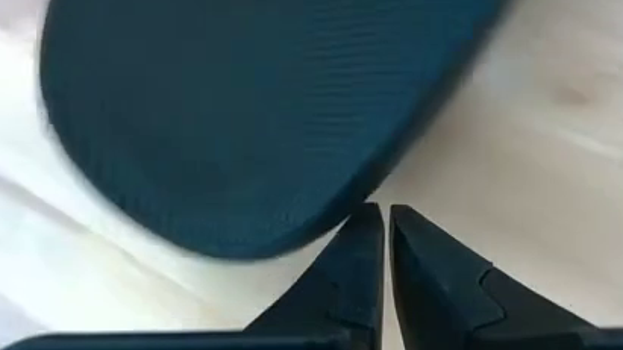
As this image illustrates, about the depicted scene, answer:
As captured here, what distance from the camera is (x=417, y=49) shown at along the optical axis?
103 millimetres

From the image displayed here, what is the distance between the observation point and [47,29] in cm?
15.2

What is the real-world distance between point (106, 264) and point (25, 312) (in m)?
0.049

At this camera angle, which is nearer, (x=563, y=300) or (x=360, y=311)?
(x=360, y=311)

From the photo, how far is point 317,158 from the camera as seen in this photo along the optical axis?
11.5 centimetres

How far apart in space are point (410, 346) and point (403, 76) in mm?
55

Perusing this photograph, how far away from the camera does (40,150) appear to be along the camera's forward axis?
168 mm

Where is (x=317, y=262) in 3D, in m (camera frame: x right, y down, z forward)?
(0.001, 0.014, 0.078)

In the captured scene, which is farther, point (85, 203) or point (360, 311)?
point (85, 203)

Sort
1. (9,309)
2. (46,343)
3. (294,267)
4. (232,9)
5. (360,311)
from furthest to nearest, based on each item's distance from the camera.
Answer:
1. (9,309)
2. (294,267)
3. (232,9)
4. (360,311)
5. (46,343)

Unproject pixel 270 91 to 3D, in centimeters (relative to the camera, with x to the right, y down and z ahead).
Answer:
(-1.0, -2.0, 11.8)

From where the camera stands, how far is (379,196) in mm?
122

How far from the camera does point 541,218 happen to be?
0.354 ft

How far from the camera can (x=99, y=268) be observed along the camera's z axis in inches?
6.72

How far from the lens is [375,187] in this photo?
11.9cm

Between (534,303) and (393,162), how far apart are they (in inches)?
2.30

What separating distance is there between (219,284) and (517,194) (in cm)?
9.0

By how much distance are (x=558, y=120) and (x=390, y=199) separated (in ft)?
0.141

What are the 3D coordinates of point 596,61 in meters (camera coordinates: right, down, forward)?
(0.059, -0.023, 0.095)

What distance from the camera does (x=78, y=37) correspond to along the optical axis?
14.6cm

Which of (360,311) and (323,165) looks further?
(323,165)

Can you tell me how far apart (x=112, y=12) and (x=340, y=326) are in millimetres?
116

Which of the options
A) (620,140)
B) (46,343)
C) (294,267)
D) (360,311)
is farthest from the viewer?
(294,267)
